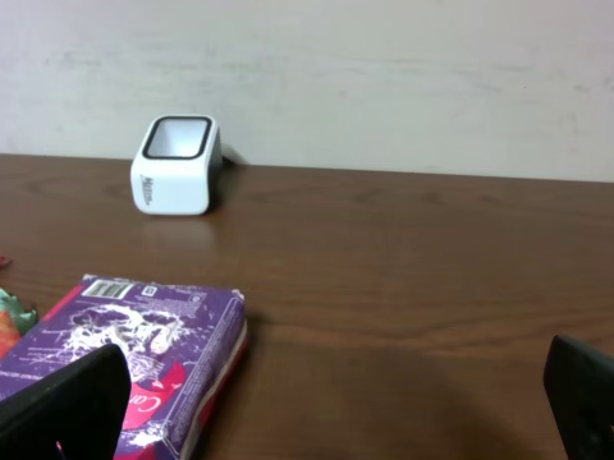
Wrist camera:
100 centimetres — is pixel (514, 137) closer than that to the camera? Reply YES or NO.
YES
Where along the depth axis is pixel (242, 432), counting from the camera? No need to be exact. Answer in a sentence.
The depth is 26 centimetres.
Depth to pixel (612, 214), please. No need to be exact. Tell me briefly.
Somewhere near 48 centimetres.
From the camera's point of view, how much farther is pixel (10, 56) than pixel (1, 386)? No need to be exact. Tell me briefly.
37 centimetres, approximately.
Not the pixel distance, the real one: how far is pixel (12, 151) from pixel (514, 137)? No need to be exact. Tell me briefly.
About 76 centimetres apart.
